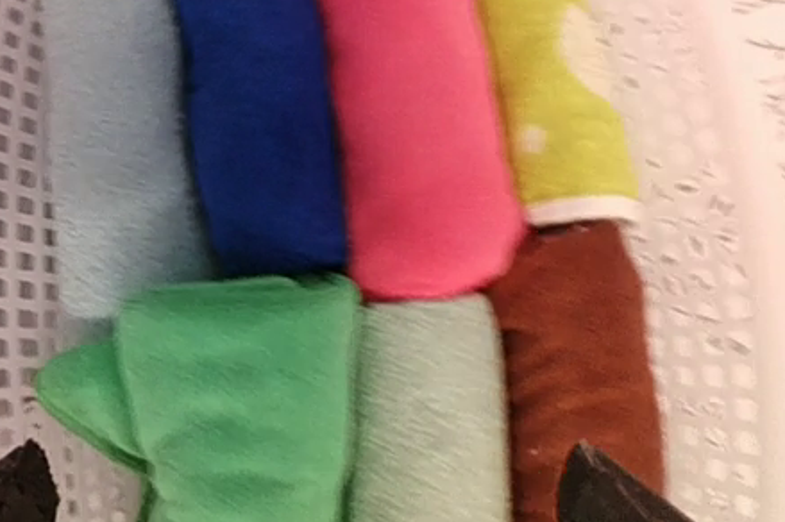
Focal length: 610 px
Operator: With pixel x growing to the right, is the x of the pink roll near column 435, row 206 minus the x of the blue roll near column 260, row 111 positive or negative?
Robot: Positive.
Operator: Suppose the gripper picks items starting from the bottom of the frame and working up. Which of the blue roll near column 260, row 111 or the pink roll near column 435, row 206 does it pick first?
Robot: The pink roll.
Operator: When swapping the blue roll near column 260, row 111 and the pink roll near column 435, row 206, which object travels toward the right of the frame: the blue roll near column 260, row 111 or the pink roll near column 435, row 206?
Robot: The blue roll.
